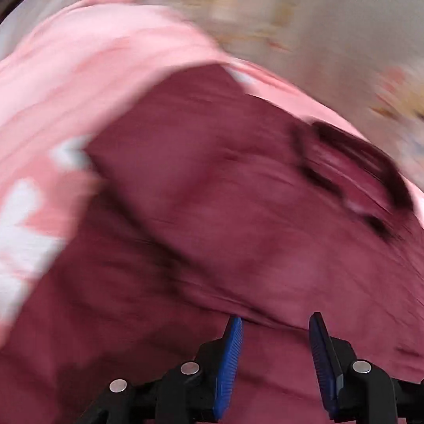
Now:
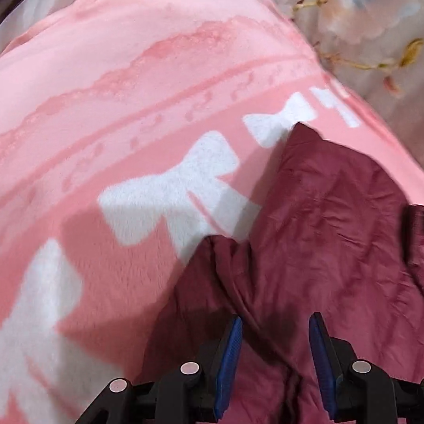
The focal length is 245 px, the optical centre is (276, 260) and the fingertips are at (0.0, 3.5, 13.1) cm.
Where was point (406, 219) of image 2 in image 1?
[296, 133]
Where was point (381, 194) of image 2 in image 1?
[268, 119]
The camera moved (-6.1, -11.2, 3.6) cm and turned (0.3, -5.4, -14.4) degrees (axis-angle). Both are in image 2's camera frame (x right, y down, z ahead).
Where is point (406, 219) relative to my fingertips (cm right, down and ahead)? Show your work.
Match in image 1: (296, 133)
Lens distortion: too large to triangulate
Depth by eye ≈ 27.2 cm
Right of the camera ≈ 16.2 cm
Down from the camera ≈ -5.2 cm
From the fingertips = (right, down, depth) - fingertips = (16.2, -5.2, 27.2) - (0.0, 3.5, 13.1) = (16.2, -8.7, 14.1) cm
Between the fingers? no
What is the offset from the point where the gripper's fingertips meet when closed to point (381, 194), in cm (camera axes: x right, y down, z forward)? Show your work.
Match in image 1: (268, 119)
Lens distortion: too large to triangulate
Depth by eye ≈ 25.6 cm
Right of the camera ≈ 12.1 cm
Down from the camera ≈ -7.6 cm
From the fingertips = (right, down, depth) - fingertips = (12.1, -7.6, 25.6) - (0.0, 3.5, 13.1) = (12.1, -11.1, 12.5) cm
Between the fingers? no
